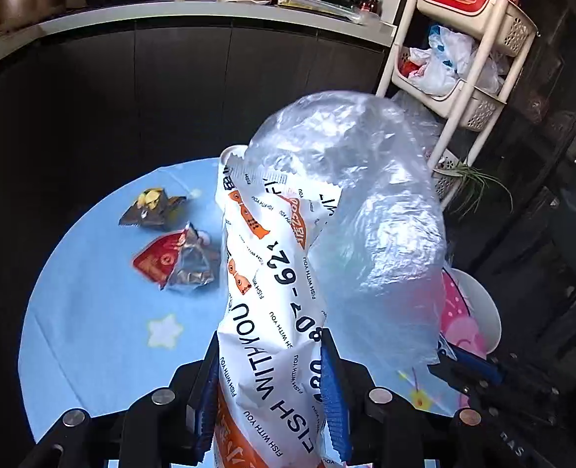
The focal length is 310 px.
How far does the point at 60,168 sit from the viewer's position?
87.5 centimetres

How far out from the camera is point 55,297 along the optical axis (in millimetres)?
253

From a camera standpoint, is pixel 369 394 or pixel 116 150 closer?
pixel 369 394

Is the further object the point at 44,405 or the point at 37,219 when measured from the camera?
the point at 37,219

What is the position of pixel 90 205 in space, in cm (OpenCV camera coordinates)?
(-79.7, -13.8, 105.0)

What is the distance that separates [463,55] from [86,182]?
1321 mm

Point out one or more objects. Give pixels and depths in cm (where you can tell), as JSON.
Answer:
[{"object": "table", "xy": [93, 331], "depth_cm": 24.3}, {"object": "clear plastic bag", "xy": [370, 232]}]

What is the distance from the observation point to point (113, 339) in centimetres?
24.4

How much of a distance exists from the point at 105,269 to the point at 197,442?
298 mm

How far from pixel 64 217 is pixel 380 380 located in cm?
114.0

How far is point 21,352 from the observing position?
199mm

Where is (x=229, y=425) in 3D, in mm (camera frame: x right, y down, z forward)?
(-20, 65, 87)

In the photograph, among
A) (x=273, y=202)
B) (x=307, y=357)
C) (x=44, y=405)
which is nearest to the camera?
(x=307, y=357)

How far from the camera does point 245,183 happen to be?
0.442 feet

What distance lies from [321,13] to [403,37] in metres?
0.31

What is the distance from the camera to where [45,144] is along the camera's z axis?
0.73 meters

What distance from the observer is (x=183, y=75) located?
2.831 ft

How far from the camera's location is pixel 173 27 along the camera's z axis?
28.85 inches
